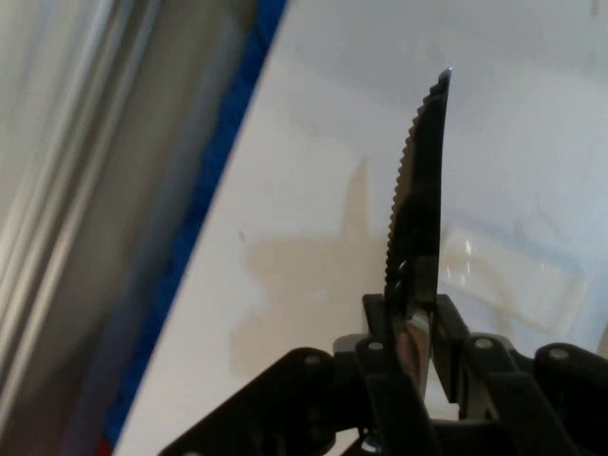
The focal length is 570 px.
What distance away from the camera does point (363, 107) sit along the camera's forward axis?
33.9 centimetres

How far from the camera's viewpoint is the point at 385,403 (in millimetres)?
105

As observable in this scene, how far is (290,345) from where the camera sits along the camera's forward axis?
1.150 ft

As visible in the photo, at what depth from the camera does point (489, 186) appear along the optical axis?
0.319m

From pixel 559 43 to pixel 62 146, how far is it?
31.9 centimetres

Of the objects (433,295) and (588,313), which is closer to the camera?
(433,295)

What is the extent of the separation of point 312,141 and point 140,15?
0.515 ft

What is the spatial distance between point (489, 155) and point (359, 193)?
0.075 m

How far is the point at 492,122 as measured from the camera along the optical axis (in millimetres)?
319

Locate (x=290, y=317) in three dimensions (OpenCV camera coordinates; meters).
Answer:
(-0.009, 0.055, 0.351)

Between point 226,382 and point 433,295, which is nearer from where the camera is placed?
point 433,295

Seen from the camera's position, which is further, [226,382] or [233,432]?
[226,382]

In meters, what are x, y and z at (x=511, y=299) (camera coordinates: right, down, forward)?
(0.111, 0.039, 0.310)

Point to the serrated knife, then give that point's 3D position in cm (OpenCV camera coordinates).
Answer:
(421, 204), at (3.3, -0.6, 16.3)

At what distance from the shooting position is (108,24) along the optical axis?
38.5 cm

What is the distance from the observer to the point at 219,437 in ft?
0.340

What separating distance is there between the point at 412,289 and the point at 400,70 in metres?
0.199

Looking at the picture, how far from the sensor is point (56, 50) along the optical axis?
1.302ft
